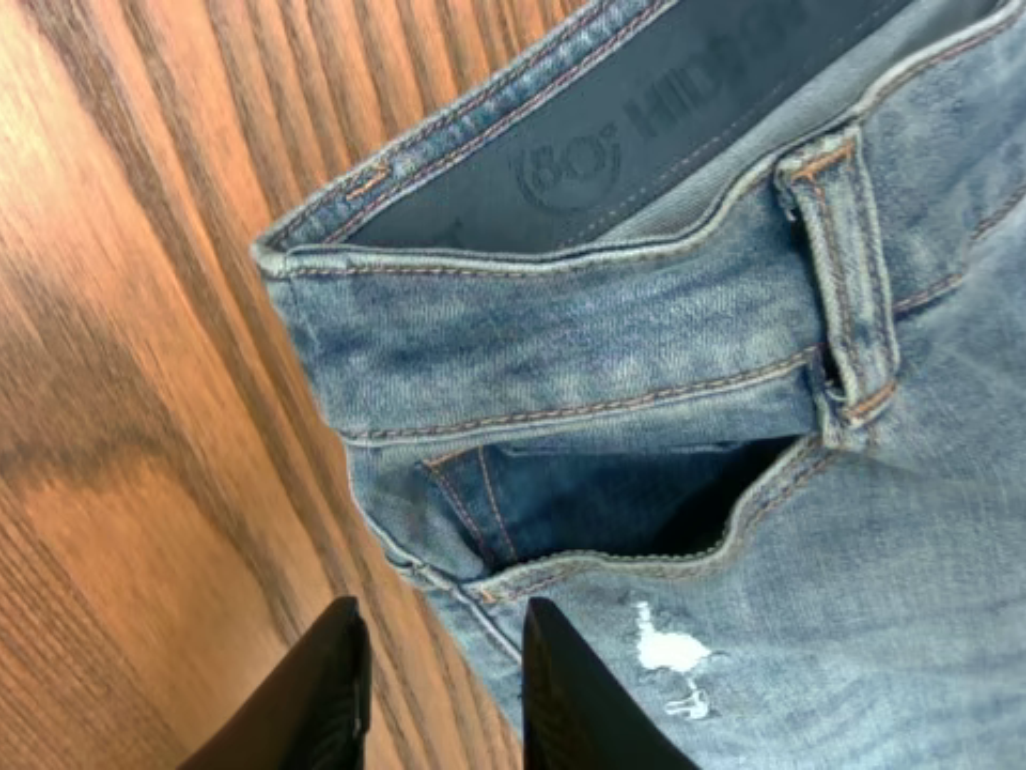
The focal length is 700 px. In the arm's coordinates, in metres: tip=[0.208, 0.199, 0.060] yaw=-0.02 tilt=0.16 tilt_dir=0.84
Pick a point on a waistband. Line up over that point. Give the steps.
Waistband: pixel (460, 343)
Where the gripper would land: (416, 437)
Offset right in the image ≈ 0.010 m
Offset up in the image ≈ 0.022 m
Image right, in the arm's axes = (cos(yaw), sin(yaw)) = (cos(-0.02), sin(-0.02)) = (1.000, -0.020)
Image up, in the arm's axes = (-sin(yaw), cos(yaw)) = (0.020, 1.000)
Move = offset right · image right + offset up · image up = 0.010 · (1.000, -0.020) + 0.022 · (0.020, 1.000) = (0.010, 0.022) m
Goal = tip + move = (0.208, 0.199) + (0.010, 0.022) = (0.218, 0.221) m
Length of the move = √(0.010² + 0.022²) = 0.024 m
Lined up already (within 0.02 m)? 0.024 ≥ 0.02, so no
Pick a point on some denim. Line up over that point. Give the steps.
Denim: pixel (740, 424)
Where the gripper would land: (416, 437)
Offset right in the image ≈ 0.076 m
Offset up in the image ≈ 0.003 m
Image right, in the arm's axes = (cos(yaw), sin(yaw)) = (cos(-0.02), sin(-0.02)) = (1.000, -0.020)
Image up, in the arm's axes = (-sin(yaw), cos(yaw)) = (0.020, 1.000)
Move = offset right · image right + offset up · image up = 0.076 · (1.000, -0.020) + 0.003 · (0.020, 1.000) = (0.076, 0.001) m
Goal = tip + move = (0.208, 0.199) + (0.076, 0.001) = (0.284, 0.200) m
Length of the move = √(0.076² + 0.001²) = 0.076 m
Lined up already (within 0.02 m)? 0.076 ≥ 0.02, so no
